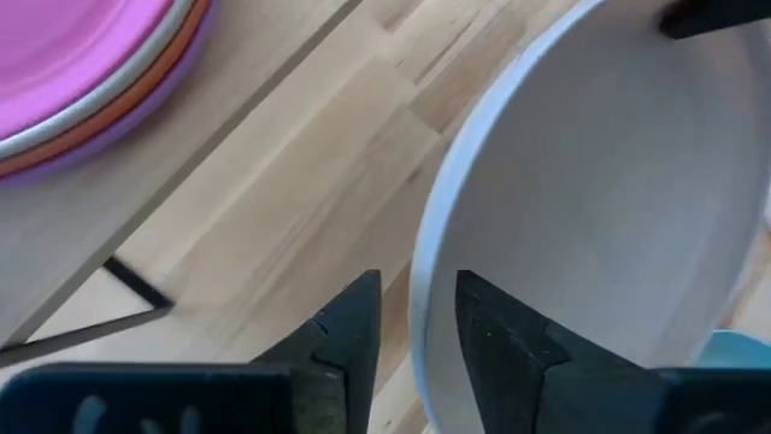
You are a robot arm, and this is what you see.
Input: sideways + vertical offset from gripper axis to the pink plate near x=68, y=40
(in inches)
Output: left by 5 / up by 3
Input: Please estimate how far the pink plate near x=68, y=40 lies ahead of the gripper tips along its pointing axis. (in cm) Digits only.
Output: 5
